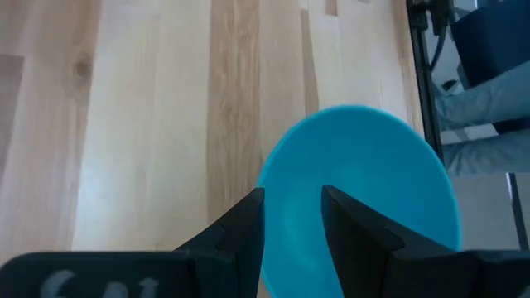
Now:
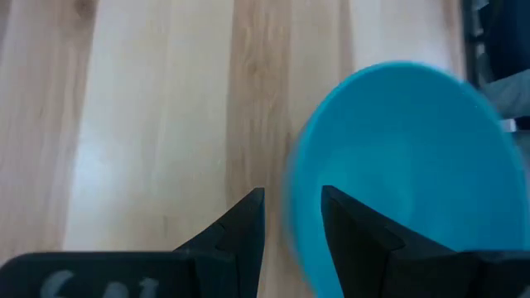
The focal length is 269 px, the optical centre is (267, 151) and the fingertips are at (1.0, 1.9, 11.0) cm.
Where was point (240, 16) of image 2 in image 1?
[215, 64]
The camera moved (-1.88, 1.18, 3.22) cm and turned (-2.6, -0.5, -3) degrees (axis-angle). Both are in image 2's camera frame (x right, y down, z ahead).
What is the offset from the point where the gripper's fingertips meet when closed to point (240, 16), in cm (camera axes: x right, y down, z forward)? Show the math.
Same point in image 1: (215, 64)
Lens distortion: small
Without the rotation = (215, 64) rotated by (2.6, 0.5, 3) degrees = (222, 48)
Disparity in y = 48 - 16 = 32 px
Pixels from centre = 48 - 151 = -103 px
Depth = (focal length * move down - pixels from centre * move ahead) / disparity = (269 * 1.18 - (-103) * 3.22) / 32 = (317.42 - (-331.66)) / 32 = 649.08 / 32 = 20.3 cm
Right of the camera = (x - centre x) * depth / focal length = (240 - 267) * 20.3 / 269 = -2.0 cm
Down from the camera = (y - centre y) * depth / focal length = (16 - 151) * 20.3 / 269 = -10.2 cm
From the fingertips = (right, down, depth) - fingertips = (-2.0, -10.2, 20.3) - (1.0, 1.9, 11.0) = (-3.0, -12.1, 9.3) cm
Between the fingers? no
